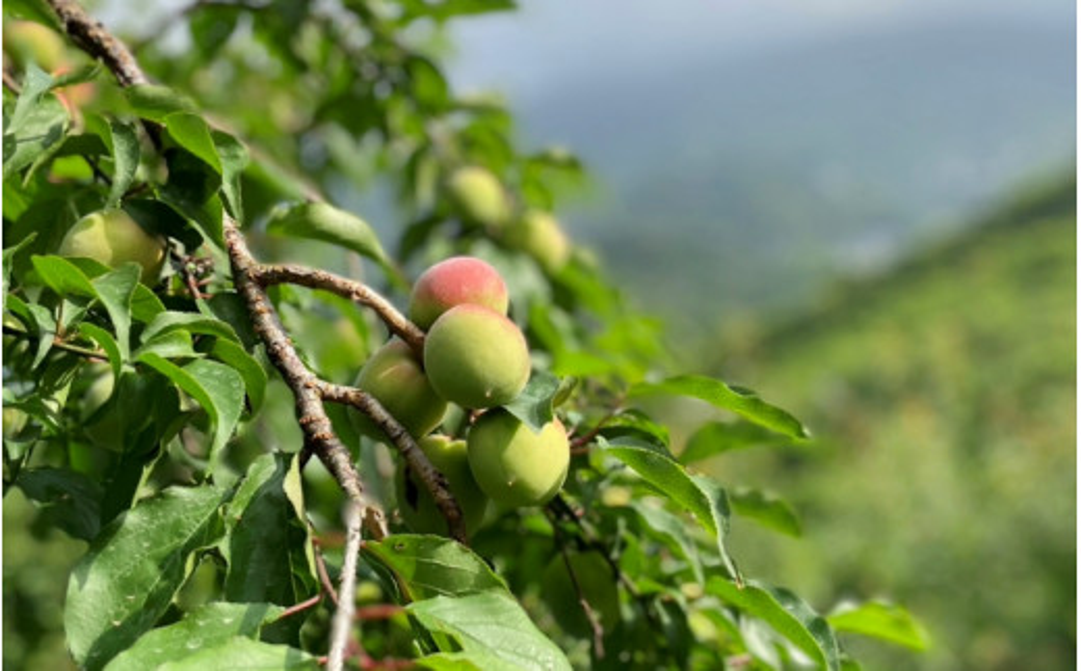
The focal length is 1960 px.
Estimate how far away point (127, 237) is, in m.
0.77
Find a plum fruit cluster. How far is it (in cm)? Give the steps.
Position in the image: (470, 385)
Opposite edges: (437, 264), (485, 516)
Size in the image = sqrt((485 - 437)^2 + (516 - 264)^2) = 257 px
Physical size ≈ 9.6 cm
Depth = focal length * physical size / size in the image = 1960 * 9.6 / 257 = 73.2 cm
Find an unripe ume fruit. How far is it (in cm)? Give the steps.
Position in the image: (115, 242)
Opposite edges: (69, 231), (163, 256)
Size in the image = sqrt((163 - 69)^2 + (256 - 231)^2) = 97 px
Physical size ≈ 3.8 cm
Depth = focal length * physical size / size in the image = 1960 * 3.8 / 97 = 76.8 cm
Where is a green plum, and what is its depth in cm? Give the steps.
Position in the image: (477, 358)
Opposite edges: (429, 329), (522, 387)
Size in the image = sqrt((522 - 429)^2 + (387 - 329)^2) = 110 px
Physical size ≈ 4.1 cm
Depth = focal length * physical size / size in the image = 1960 * 4.1 / 110 = 73.1 cm
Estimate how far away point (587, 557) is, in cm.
88.3
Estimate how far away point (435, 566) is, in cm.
67.0
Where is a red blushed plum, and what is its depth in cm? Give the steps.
Position in the image: (456, 289)
Opposite edges: (410, 300), (502, 279)
Size in the image = sqrt((502 - 410)^2 + (300 - 279)^2) = 94 px
Physical size ≈ 3.7 cm
Depth = focal length * physical size / size in the image = 1960 * 3.7 / 94 = 77.1 cm
